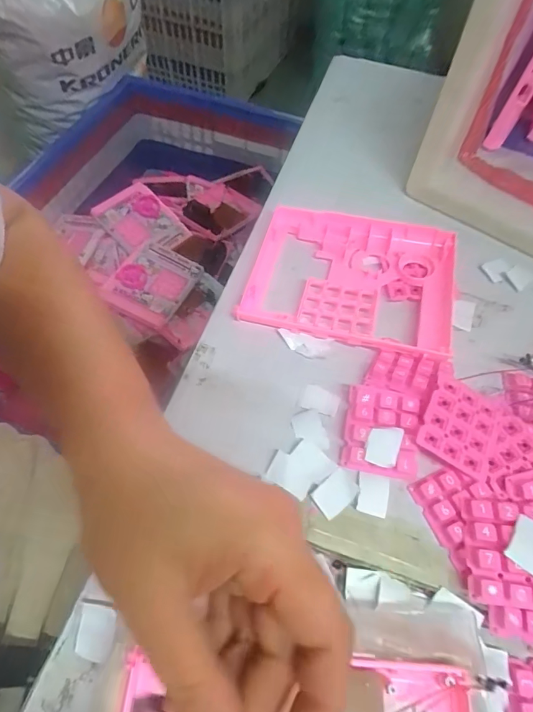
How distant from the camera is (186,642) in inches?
5.71

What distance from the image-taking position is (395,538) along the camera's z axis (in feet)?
0.89

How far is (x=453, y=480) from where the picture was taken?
0.28 meters

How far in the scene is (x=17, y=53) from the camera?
0.82 metres

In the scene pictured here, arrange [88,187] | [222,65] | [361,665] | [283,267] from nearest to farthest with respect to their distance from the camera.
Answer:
[361,665], [283,267], [88,187], [222,65]

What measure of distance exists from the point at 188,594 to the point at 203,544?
0.02 metres

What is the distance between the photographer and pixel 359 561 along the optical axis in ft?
0.86

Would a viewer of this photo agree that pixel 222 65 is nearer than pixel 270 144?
No

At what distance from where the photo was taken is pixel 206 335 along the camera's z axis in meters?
0.34

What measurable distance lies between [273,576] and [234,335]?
0.22 m

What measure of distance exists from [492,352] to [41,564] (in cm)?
38.5

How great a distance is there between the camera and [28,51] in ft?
2.66

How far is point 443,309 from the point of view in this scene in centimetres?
34.2

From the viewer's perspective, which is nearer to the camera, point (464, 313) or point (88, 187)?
point (464, 313)

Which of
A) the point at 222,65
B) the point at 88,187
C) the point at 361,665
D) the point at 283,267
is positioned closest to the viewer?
the point at 361,665

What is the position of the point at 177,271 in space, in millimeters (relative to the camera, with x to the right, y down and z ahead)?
(-167, -158, 806)

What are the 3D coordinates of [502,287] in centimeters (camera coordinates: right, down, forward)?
(21.1, -6.1, 38.6)

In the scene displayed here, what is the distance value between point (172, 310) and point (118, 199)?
28.8cm

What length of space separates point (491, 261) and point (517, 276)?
0.03 metres

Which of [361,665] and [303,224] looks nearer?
[361,665]

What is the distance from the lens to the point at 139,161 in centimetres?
110.9

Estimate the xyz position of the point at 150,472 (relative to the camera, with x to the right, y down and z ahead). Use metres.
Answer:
(-0.046, 0.046, 0.169)

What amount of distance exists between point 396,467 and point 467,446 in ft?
0.16
